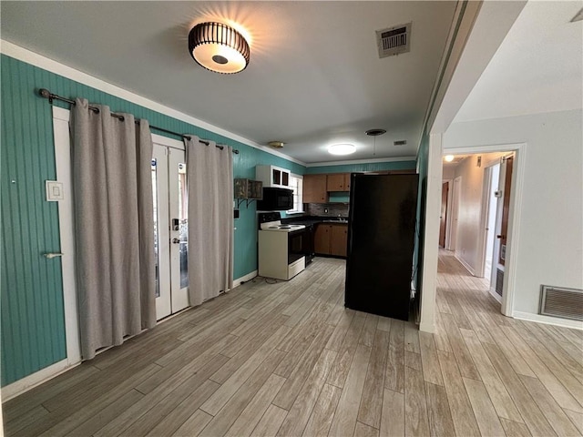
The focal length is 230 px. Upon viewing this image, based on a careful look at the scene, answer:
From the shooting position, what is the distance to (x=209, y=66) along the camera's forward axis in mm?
1661

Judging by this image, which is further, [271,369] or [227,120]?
[227,120]

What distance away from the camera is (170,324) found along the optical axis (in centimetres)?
271

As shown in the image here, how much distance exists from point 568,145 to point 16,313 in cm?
543

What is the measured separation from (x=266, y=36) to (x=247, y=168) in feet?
8.64

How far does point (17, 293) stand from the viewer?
174 centimetres

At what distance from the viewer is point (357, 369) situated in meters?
2.04

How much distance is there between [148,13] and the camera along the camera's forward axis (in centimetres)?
143

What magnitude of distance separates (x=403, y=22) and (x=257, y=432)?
2.75 m

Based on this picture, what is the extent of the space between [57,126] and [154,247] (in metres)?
1.30

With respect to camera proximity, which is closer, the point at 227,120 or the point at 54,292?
the point at 54,292

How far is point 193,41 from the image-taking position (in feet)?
5.00

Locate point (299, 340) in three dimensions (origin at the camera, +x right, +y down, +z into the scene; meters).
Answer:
(0.08, 1.27, 2.45)

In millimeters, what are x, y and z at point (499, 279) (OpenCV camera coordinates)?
(3032, 882, 3412)

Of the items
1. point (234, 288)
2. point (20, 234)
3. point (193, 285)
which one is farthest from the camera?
point (234, 288)

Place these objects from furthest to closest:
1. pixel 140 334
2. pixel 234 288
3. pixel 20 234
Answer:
pixel 234 288
pixel 140 334
pixel 20 234

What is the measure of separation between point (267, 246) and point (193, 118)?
7.75 ft

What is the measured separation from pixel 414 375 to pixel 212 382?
5.47ft

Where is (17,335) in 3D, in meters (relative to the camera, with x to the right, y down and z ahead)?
(-2.04, 0.87, 1.75)

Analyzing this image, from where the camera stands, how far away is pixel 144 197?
2422 mm

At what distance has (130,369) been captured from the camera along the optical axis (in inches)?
79.5

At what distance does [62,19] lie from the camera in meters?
1.48

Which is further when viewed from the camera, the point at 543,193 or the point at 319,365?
the point at 543,193
